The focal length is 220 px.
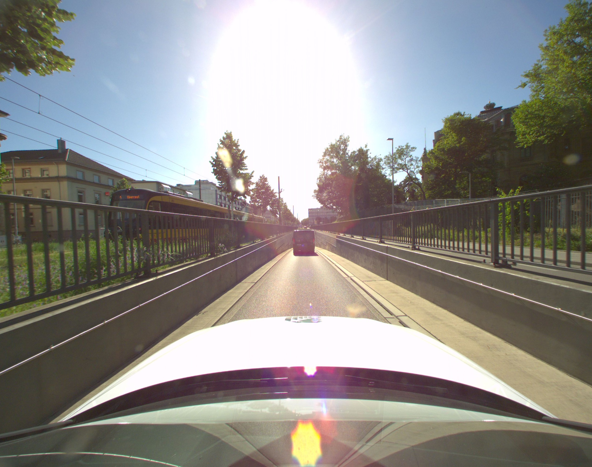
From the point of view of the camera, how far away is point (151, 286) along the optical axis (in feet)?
10.4

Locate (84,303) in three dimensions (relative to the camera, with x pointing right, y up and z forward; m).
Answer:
(-2.12, -0.70, 2.19)

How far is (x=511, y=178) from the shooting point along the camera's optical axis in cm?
3779

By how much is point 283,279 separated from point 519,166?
164 ft

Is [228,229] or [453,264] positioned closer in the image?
[453,264]

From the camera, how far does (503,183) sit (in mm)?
38735

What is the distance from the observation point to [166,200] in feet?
42.8

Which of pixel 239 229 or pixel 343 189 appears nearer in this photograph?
pixel 239 229

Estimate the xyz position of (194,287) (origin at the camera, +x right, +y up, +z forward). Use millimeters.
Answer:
(-2093, -1097, 4410)

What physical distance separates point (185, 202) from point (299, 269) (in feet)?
33.4

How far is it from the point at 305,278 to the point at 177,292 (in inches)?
185

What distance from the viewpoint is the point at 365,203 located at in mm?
46119

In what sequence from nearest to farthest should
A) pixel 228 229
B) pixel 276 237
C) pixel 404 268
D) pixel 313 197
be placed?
1. pixel 404 268
2. pixel 228 229
3. pixel 276 237
4. pixel 313 197

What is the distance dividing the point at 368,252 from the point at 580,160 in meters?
51.7

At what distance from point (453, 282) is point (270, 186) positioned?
1954 cm

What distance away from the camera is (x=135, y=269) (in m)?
3.29

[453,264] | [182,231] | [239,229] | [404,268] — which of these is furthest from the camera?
[239,229]

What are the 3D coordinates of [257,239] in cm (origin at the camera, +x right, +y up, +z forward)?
(-209, -35, 1089)

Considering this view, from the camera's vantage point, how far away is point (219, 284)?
18.7ft

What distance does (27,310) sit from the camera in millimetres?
2050

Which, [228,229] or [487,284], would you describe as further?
[228,229]

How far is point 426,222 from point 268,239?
34.0 feet

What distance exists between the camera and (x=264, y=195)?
73.6 ft
